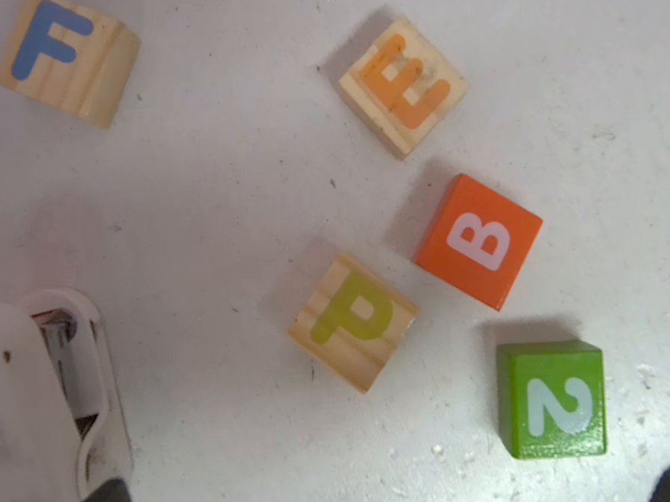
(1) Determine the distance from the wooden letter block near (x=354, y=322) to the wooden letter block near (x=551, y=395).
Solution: ~2.5 inches
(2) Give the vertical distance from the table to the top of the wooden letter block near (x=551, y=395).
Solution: It reaches 0.6 inches.
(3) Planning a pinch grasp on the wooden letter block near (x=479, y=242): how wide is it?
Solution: About 1.2 inches.
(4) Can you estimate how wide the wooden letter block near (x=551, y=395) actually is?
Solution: Close to 1.2 inches.
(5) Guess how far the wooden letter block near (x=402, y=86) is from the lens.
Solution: I'd estimate 6.0 inches.
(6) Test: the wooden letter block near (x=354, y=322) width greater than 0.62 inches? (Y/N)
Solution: Y
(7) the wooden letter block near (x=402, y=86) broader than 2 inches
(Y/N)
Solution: N
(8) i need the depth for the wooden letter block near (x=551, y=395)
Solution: 5.9 inches, roughly.
